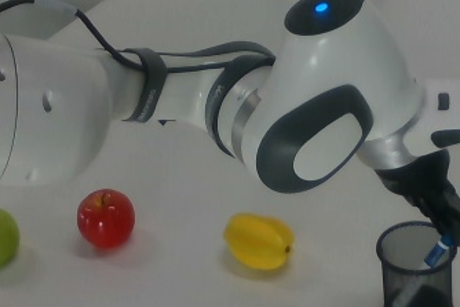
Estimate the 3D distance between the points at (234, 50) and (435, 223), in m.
0.318
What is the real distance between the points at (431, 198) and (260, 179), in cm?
22.2
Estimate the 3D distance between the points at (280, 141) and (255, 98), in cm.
5.0
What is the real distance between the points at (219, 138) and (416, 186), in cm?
20.5
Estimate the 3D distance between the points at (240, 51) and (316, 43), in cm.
11.9
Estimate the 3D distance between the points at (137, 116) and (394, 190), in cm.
27.1
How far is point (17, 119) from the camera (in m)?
0.564
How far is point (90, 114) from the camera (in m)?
0.587
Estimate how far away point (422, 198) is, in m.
0.858
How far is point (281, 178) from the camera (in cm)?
71.1
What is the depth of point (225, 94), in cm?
74.8
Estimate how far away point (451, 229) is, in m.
0.892
